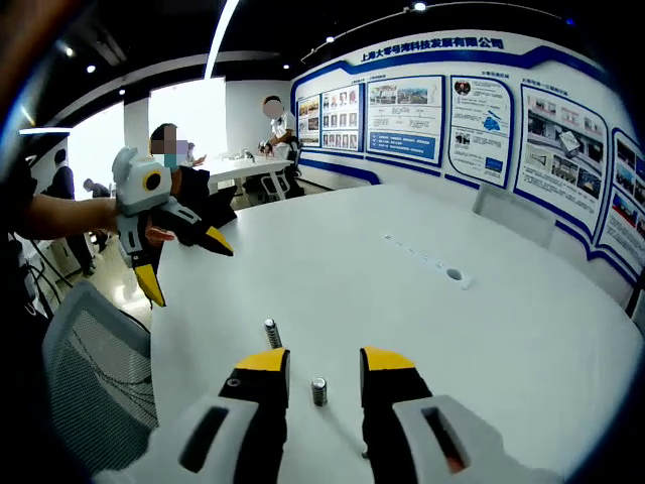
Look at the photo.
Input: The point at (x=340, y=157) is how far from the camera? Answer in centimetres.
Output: ~330.0 cm
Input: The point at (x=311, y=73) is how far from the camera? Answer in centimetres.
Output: ~307.6 cm
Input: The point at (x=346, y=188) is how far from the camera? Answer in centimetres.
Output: ~343.3 cm
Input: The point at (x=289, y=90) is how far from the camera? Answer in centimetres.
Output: ~384.0 cm
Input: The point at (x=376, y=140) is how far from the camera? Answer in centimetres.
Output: ~253.8 cm
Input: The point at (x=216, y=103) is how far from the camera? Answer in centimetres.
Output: ~314.9 cm
